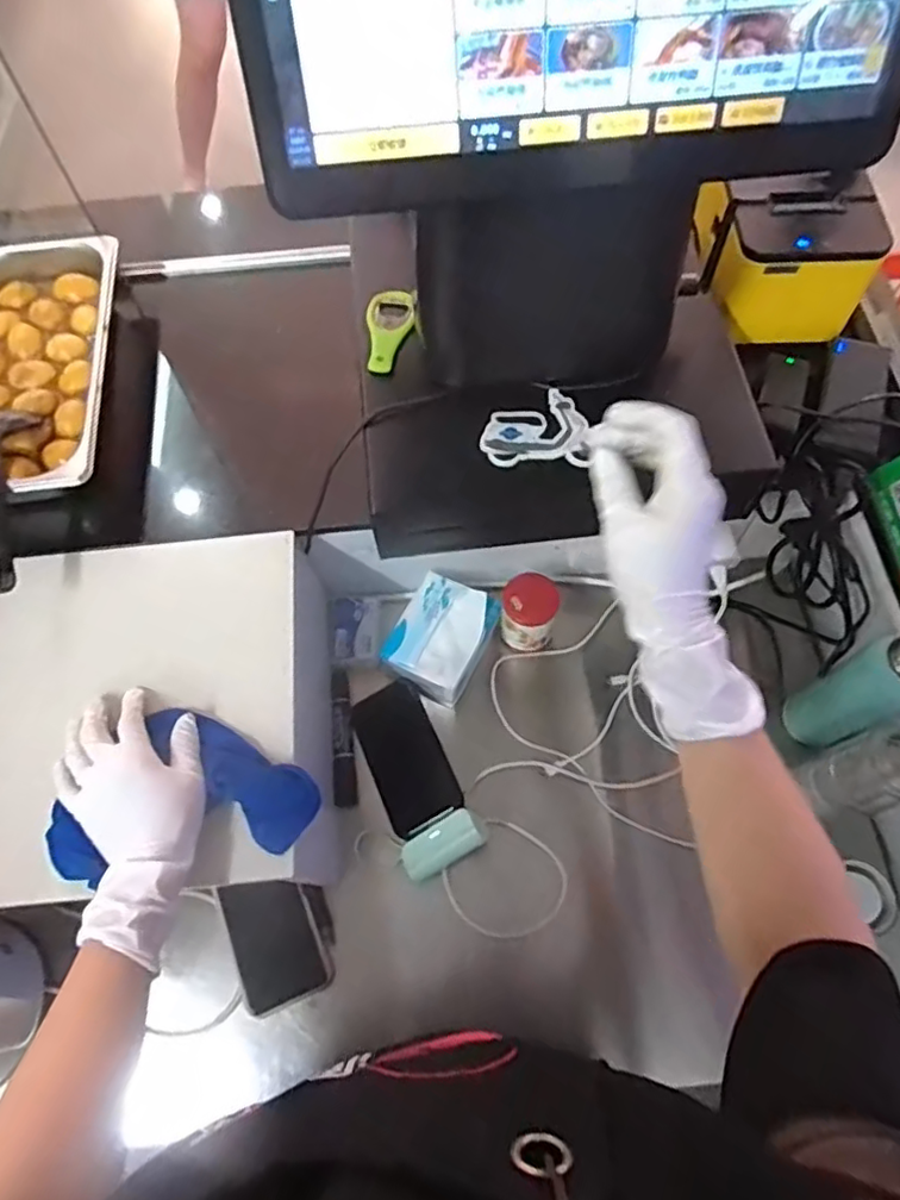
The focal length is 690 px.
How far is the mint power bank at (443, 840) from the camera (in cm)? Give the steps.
Edge pixels: (404, 869), (478, 820)
Physical span ≈ 8.5 cm
Span in pixels = √((478 − 404)² + (869 − 820)²) = 89 px
Depth = focal length × physical span ÷ span in pixels = 690 × 8.5 ÷ 89 = 65.9 cm
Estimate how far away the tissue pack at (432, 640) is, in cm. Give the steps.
Edge pixels: (483, 591), (425, 697)
Physical span ≈ 12.7 cm
Span in pixels = √((483 − 425)² + (697 − 591)²) = 121 px
Depth = focal length × physical span ÷ span in pixels = 690 × 12.7 ÷ 121 = 72.4 cm
